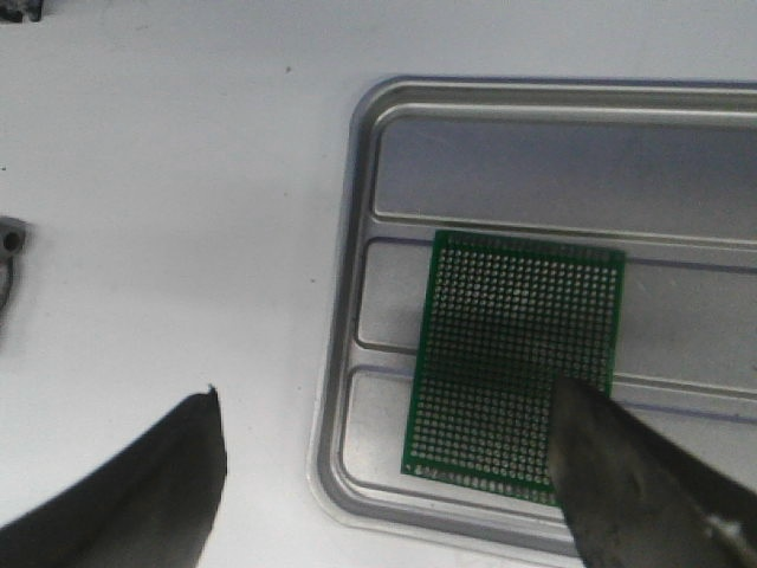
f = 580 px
The lateral correction needed for the grey metal tray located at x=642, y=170 is to the right.
The approach depth from the fingertips to the grey metal tray is about 0.091 meters.
Seen from the wrist camera, the grey metal tray sits off the gripper axis vertically, at 0.034 meters up.
